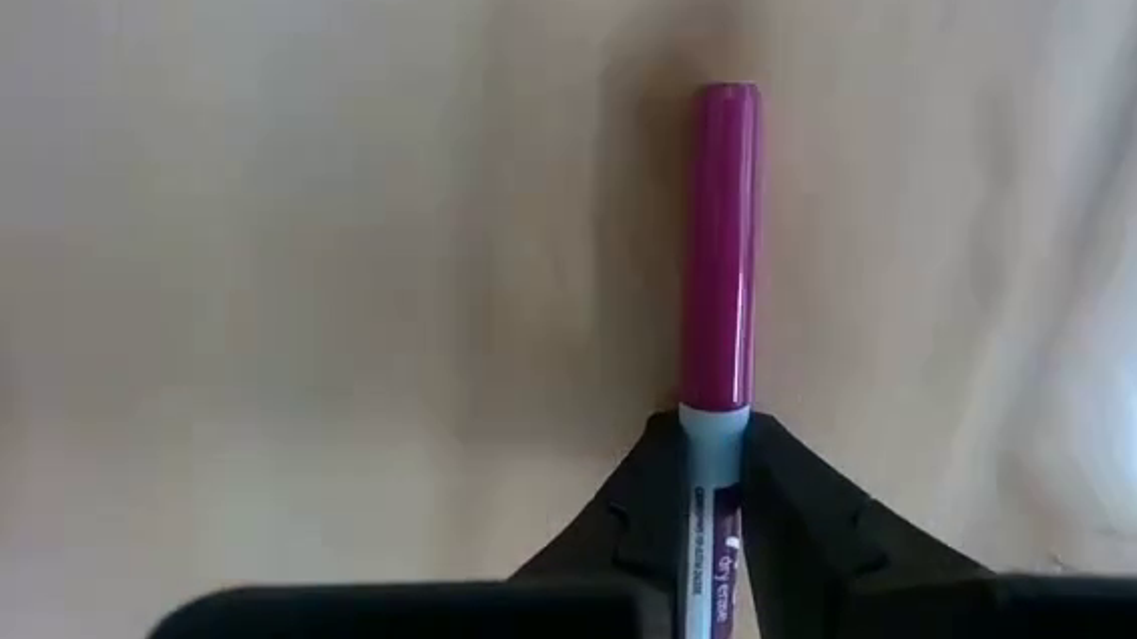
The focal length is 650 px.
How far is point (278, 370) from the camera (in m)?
0.099
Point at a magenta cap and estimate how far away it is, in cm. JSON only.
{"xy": [720, 222], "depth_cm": 9.1}
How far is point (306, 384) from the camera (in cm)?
10.0
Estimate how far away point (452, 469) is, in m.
0.108
